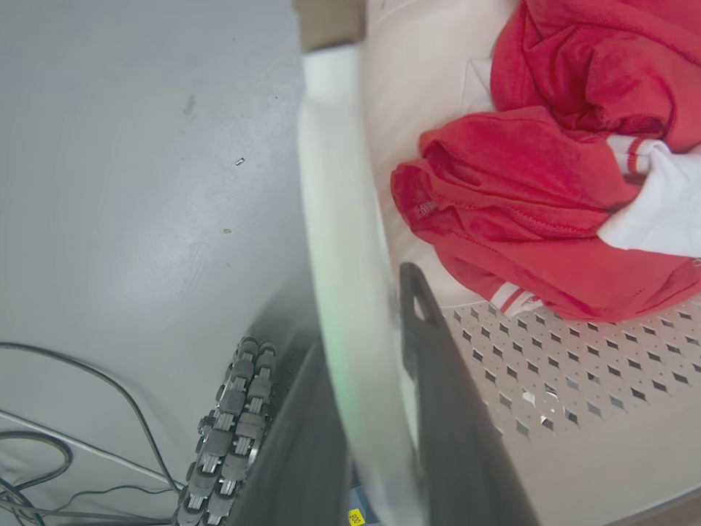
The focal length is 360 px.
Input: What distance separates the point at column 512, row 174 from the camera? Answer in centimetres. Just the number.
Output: 19
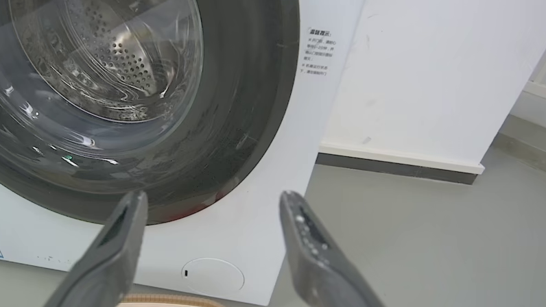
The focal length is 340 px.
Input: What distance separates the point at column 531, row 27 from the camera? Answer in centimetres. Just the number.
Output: 98
